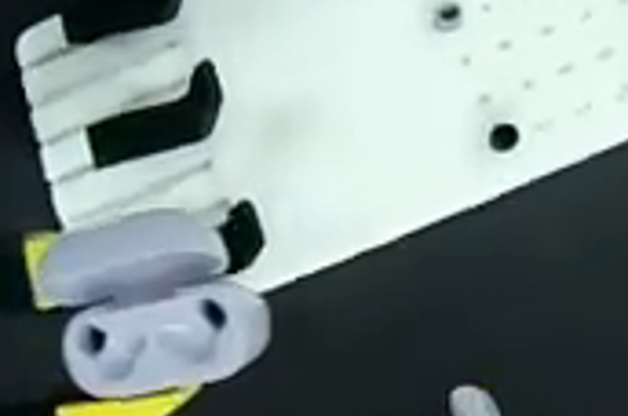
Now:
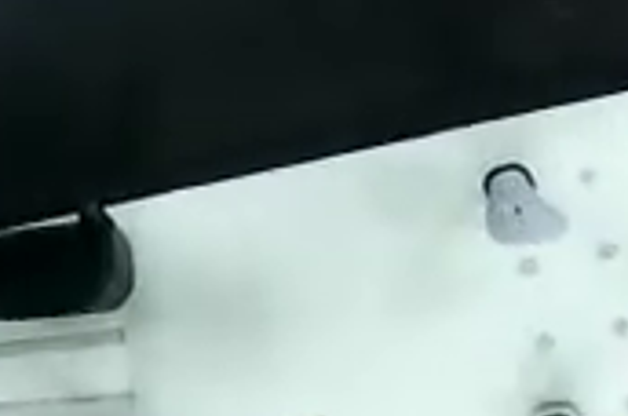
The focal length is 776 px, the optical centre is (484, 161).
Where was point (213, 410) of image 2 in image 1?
[242, 64]
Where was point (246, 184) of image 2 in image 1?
out of view
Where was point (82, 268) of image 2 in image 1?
out of view
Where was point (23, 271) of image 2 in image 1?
out of view
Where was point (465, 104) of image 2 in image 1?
out of view
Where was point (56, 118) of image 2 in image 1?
out of view
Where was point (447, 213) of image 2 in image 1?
out of view
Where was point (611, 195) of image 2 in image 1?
out of view
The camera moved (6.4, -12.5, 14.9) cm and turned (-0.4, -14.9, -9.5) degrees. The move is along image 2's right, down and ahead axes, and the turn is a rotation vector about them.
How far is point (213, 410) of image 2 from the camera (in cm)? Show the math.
In image 1: (242, 64)
Lens distortion: too large to triangulate
Estimated depth: about 19.8 cm
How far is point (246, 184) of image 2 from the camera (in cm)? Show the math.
In image 1: out of view, so can't triangulate
Estimated depth: about 21.0 cm
